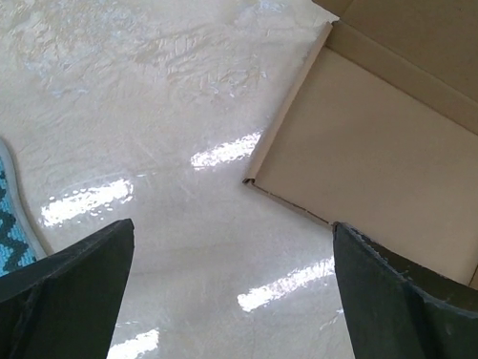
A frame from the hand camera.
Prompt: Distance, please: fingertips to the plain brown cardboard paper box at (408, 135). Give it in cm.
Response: approx. 21.0 centimeters

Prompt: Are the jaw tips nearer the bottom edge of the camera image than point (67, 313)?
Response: no

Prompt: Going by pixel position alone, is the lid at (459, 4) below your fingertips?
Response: no

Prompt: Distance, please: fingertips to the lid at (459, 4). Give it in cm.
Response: approx. 18.7 centimeters

